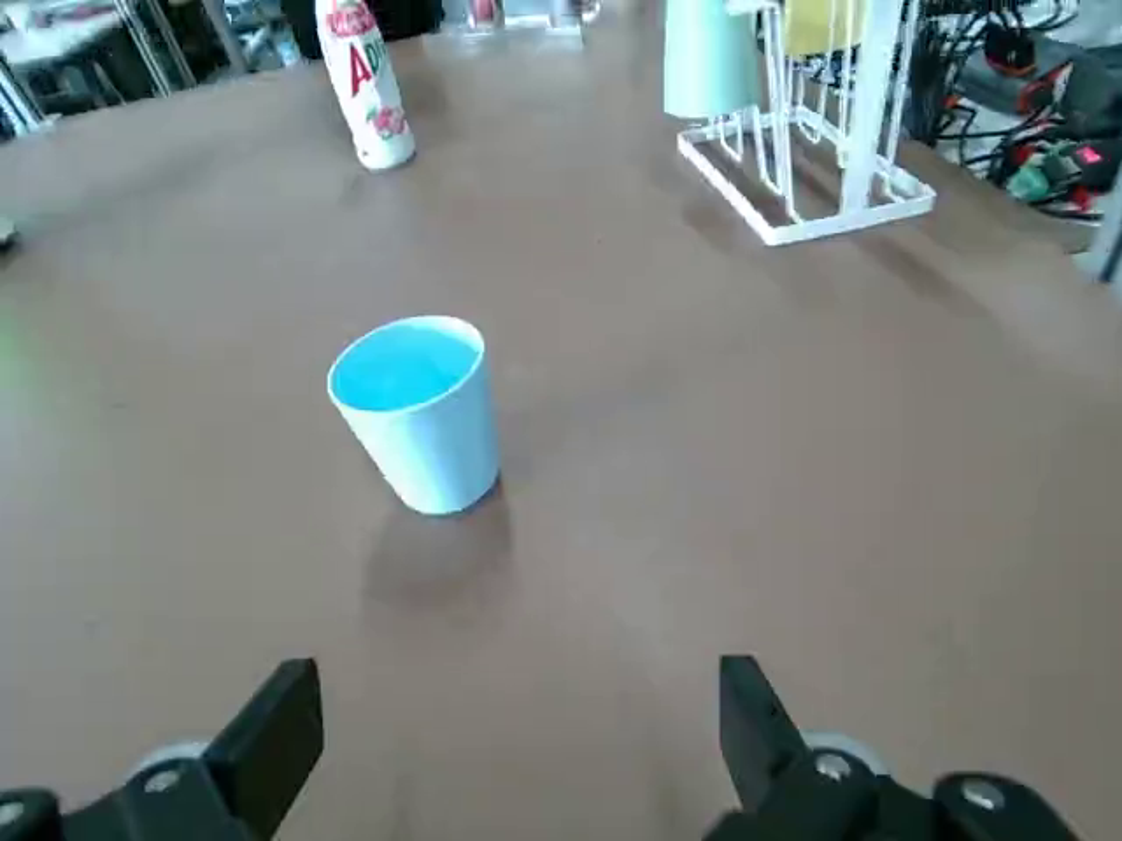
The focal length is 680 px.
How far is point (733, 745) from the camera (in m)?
0.126
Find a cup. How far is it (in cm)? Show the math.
Position in the image: (411, 384)
Opposite edges: (400, 320), (425, 512)
Span in pixels = sqrt((425 - 400)^2 + (512 - 320)^2) = 194 px
Real span: about 10.0 cm
Distance = focal length * real span / span in pixels = 680 * 10.0 / 194 = 35.1 cm
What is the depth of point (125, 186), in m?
0.885
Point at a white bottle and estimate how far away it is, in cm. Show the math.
Position in the image: (356, 56)
Opposite edges: (335, 89), (392, 71)
Span in pixels = sqrt((392 - 335)^2 + (89 - 71)^2) = 60 px
Real span: about 6.2 cm
Distance = focal length * real span / span in pixels = 680 * 6.2 / 60 = 70.3 cm
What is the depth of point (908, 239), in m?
0.488
